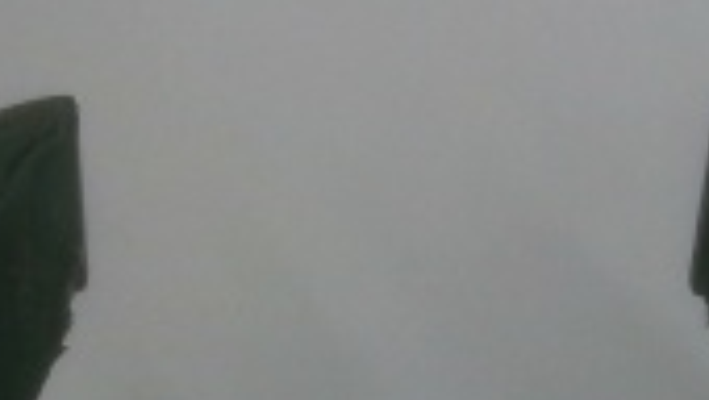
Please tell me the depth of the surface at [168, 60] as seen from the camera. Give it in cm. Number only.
25.4
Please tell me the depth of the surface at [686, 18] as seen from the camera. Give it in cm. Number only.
30.4
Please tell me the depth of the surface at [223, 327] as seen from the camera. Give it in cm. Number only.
20.7
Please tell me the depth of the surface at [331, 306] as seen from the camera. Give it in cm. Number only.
21.5
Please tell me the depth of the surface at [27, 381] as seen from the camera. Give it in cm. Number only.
8.2
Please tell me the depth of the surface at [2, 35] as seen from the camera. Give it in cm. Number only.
24.9
